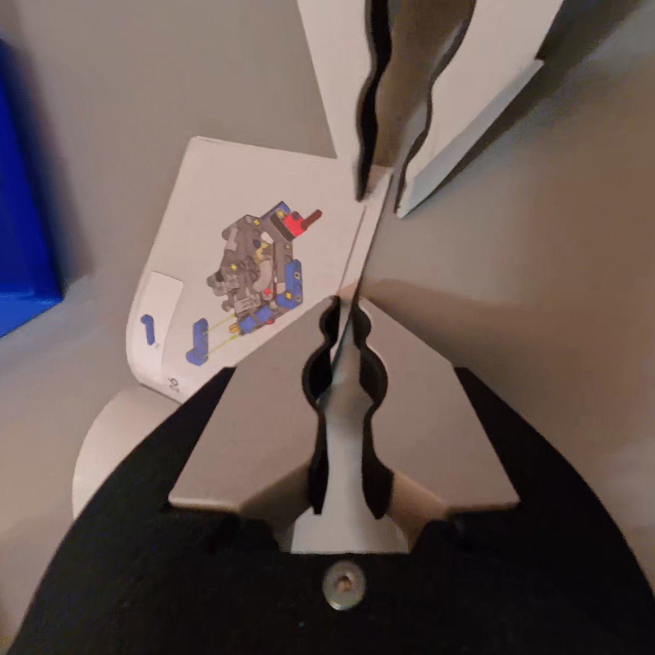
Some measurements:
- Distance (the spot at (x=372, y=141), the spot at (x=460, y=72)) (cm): 3.8
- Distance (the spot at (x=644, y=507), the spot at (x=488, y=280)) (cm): 9.4
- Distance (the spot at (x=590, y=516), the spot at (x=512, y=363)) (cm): 7.7
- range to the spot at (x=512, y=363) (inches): 5.1
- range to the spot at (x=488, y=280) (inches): 5.3
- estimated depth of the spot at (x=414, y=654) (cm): 4.2
